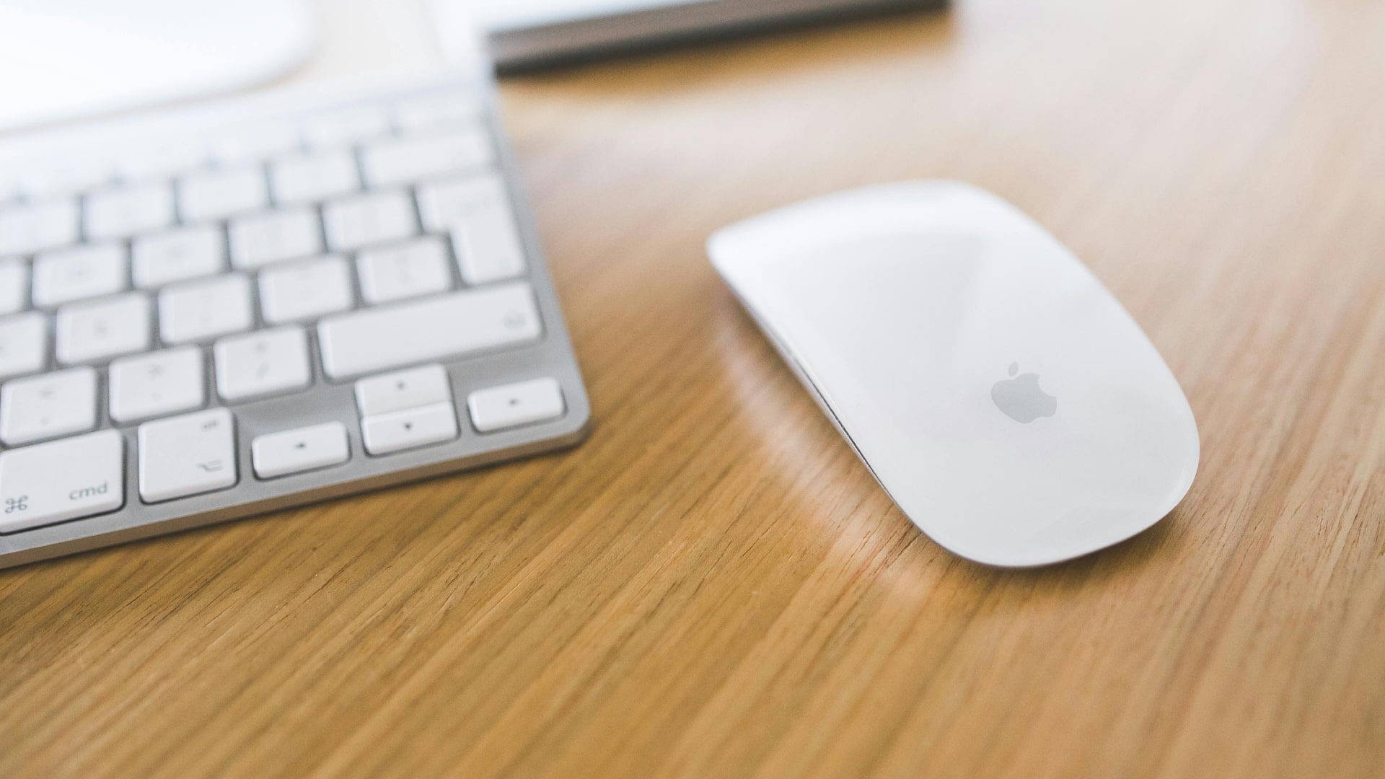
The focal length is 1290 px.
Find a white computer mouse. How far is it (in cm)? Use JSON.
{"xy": [969, 365], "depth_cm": 21.7}
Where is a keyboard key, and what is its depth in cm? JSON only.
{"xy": [428, 330], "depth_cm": 23.3}
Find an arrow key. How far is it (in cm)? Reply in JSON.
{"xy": [409, 428], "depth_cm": 22.0}
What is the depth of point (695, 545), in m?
0.211
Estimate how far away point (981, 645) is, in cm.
19.6
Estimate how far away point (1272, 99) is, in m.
0.293
